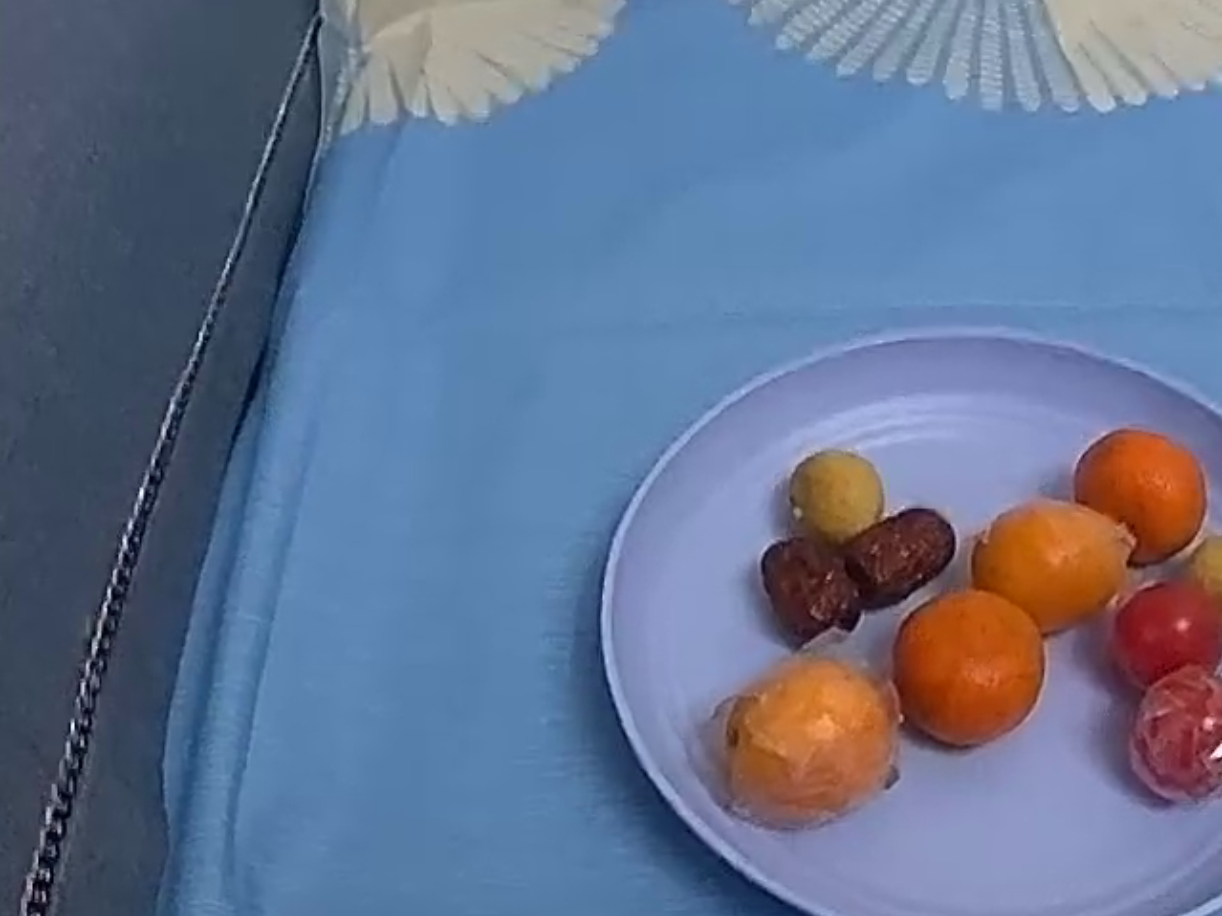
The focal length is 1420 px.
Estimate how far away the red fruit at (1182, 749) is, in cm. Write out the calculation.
Actual size ~ 3.2 cm
Edges: (1159, 796), (1219, 676)
Apparent size = sqrt((1219 - 1159)**2 + (796 - 676)**2) = 134 px
Distance from the camera = focal length * actual size / apparent size = 1420 * 3.2 / 134 = 33.9 cm
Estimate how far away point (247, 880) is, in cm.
34.0
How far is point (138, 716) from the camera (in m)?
0.356
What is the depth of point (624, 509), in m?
0.411
